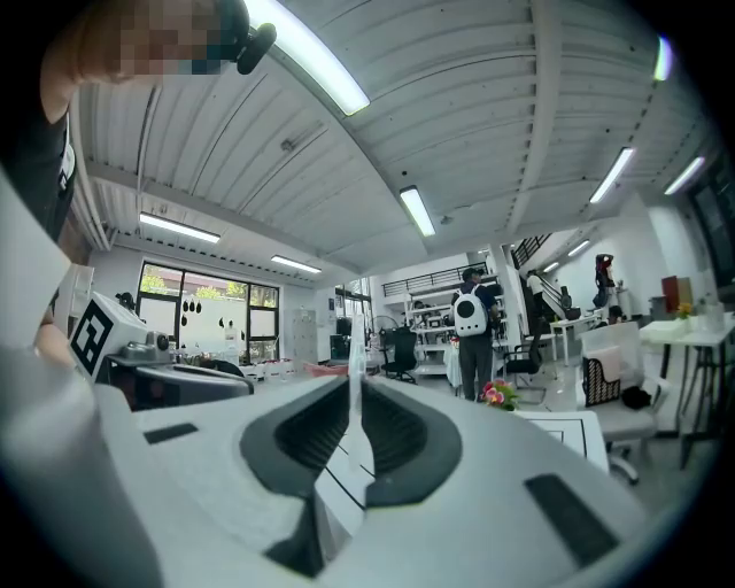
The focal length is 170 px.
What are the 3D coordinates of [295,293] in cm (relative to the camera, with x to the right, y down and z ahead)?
(-200.1, 2.1, 506.6)

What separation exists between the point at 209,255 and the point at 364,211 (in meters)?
3.572

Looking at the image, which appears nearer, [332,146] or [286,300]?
[332,146]

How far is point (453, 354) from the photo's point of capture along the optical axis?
2325 mm

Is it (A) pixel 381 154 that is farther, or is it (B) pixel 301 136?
(A) pixel 381 154

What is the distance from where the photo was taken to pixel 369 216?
106.04 inches

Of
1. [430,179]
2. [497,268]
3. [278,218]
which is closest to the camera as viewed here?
[430,179]

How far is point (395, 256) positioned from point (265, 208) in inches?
122.68

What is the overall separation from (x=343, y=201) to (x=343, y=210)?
0.678 ft

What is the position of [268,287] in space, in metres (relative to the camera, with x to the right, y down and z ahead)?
(-2.759, -0.149, 4.759)

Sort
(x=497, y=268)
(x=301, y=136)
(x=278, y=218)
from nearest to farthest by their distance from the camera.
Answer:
(x=301, y=136), (x=278, y=218), (x=497, y=268)

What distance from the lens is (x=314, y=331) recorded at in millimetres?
5264

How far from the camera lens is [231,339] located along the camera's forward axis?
3.367 metres

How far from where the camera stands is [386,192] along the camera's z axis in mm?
1984

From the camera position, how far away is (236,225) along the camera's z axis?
2.160 m

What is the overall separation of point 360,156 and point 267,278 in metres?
4.050

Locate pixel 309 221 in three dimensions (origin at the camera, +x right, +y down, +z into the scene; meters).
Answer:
(-0.860, -1.179, 2.673)

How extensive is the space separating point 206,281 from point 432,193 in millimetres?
4989

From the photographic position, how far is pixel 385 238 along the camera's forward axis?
338.7 centimetres

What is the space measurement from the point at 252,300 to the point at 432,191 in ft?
15.918

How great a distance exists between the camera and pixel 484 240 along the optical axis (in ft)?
11.174

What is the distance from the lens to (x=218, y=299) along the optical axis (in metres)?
3.539

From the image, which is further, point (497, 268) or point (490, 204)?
point (497, 268)
